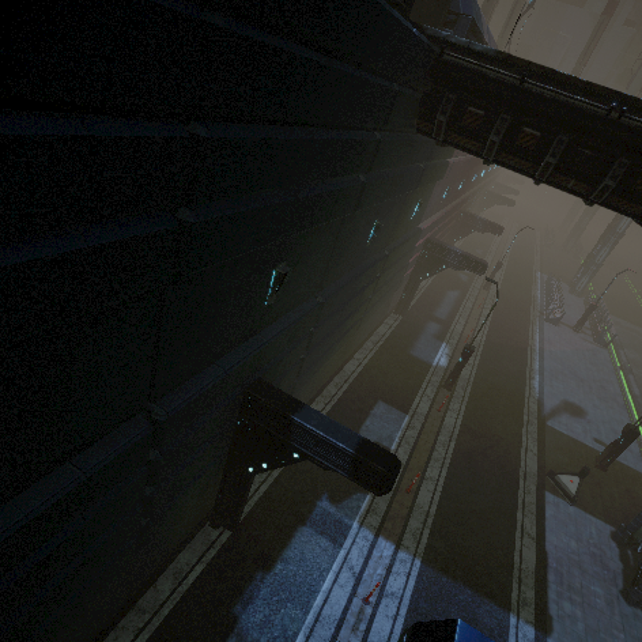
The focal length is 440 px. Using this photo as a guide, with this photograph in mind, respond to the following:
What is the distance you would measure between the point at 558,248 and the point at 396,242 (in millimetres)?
52836

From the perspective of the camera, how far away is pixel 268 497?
12786 millimetres

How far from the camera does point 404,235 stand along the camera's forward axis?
19.3m

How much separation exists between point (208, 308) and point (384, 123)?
18.9 ft

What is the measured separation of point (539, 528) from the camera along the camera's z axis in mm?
14965

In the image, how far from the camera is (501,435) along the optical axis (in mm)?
19097

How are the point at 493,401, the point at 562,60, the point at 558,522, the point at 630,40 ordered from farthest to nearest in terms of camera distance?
the point at 562,60, the point at 630,40, the point at 493,401, the point at 558,522

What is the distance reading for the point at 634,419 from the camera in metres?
26.3

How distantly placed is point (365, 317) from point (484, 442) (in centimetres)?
746

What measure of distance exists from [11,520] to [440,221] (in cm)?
2511

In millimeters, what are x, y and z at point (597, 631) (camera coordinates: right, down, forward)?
(8192, 9202, 12102)

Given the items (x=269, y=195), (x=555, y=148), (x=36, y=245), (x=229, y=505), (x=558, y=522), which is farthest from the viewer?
(x=558, y=522)

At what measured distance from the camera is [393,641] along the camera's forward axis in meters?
10.2

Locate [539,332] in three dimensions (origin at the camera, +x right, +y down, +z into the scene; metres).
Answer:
(15.81, 0.92, 31.45)

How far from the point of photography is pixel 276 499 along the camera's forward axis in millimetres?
12785

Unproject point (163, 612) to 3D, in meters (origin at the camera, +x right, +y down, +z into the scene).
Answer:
(-3.55, 6.60, 9.35)

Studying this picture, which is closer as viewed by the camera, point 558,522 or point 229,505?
point 229,505

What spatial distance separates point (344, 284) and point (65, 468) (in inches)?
355

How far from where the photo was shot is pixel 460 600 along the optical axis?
11.7 meters

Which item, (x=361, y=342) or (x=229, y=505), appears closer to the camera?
(x=229, y=505)

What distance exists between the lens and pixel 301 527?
12230 millimetres

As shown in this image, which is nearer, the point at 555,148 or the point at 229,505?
the point at 555,148

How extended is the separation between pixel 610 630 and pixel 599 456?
8.65m
